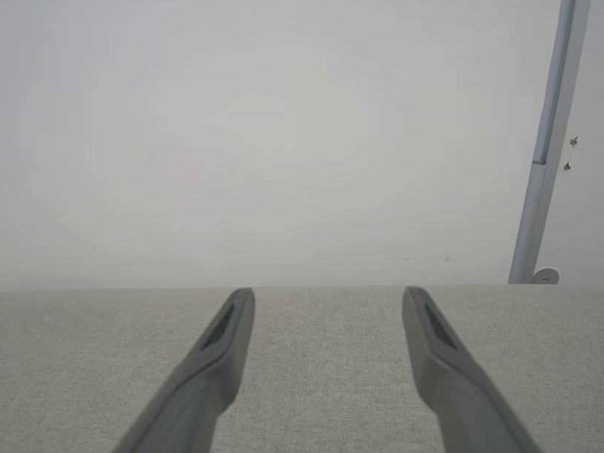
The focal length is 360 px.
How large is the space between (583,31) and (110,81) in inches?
25.02

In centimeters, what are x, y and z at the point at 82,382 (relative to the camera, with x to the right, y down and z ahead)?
(-19.4, 13.9, 32.7)

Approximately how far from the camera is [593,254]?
23.47 inches

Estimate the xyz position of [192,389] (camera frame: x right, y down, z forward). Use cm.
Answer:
(-2.2, 3.3, 7.5)

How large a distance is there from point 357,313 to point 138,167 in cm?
39.5

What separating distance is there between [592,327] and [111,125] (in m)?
0.632

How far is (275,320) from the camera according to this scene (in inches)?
14.76

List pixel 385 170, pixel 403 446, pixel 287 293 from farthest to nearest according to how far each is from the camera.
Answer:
pixel 385 170 → pixel 287 293 → pixel 403 446

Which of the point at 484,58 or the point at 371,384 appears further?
the point at 484,58

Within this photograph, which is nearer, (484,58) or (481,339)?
(481,339)

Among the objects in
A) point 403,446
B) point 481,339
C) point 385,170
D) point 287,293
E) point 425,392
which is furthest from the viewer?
point 385,170

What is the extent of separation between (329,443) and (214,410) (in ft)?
0.671

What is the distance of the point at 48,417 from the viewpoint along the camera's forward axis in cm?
29.6

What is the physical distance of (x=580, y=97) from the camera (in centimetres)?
50.1

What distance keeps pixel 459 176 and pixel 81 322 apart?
1.698 feet

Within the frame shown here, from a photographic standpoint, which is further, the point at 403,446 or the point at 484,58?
the point at 484,58

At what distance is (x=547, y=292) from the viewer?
1.287ft

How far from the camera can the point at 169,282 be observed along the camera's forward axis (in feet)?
2.097

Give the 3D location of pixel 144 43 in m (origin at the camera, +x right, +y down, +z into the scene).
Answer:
(-0.204, -0.238, 0.486)

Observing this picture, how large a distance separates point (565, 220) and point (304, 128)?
45.1cm

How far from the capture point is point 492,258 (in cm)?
56.3

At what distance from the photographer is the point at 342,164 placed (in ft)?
1.736

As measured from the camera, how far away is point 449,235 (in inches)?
21.89
